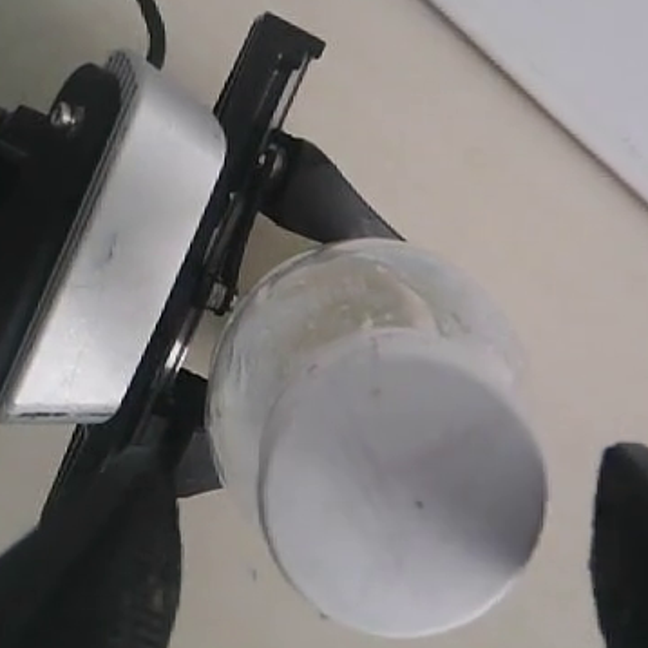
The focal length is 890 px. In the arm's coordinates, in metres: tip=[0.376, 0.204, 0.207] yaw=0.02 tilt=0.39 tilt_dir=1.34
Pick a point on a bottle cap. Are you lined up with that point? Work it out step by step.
Bottle cap: at (400, 489)
Going straight down, the gripper lands at: (385, 505)
Error right in the image ≈ 0.002 m
Error up in the image ≈ 0.003 m
Image right, in the arm's axes = (cos(yaw), sin(yaw)) = (cos(0.02), sin(0.02)) = (1.000, 0.020)
Image up, in the arm's axes = (-sin(yaw), cos(yaw)) = (-0.020, 1.000)
Move = error right × image right + error up × image up = 0.002 × (1.000, 0.020) + 0.003 × (-0.020, 1.000) = (0.002, 0.003) m
New position = tip + move = (0.376, 0.204) + (0.002, 0.003) = (0.378, 0.207) m
Distance to move = √(0.002² + 0.003²) = 0.004 m
Lined up (within 0.02 m)? 0.004 < 0.02, so yes
